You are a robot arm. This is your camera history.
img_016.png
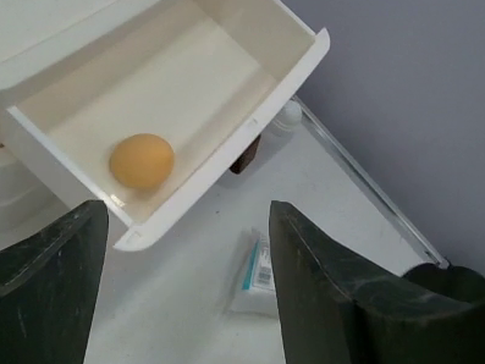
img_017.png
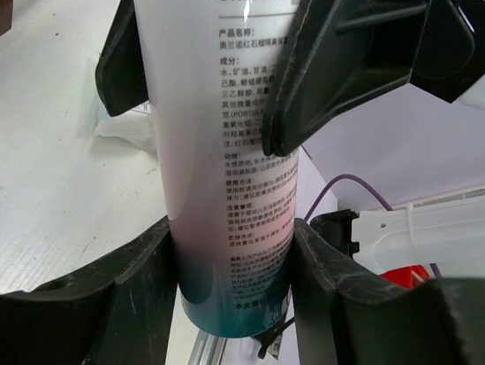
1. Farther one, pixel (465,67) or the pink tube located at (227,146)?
pixel (465,67)
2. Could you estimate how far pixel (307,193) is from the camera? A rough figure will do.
27 inches
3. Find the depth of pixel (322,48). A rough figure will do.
3 inches
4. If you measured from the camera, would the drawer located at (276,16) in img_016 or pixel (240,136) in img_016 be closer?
pixel (240,136) in img_016
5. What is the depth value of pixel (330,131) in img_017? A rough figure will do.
26 inches
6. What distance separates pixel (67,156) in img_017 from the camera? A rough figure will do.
12 inches
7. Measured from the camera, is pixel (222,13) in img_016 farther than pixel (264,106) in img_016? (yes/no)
yes
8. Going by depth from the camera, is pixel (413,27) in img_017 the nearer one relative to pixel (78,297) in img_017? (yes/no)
no
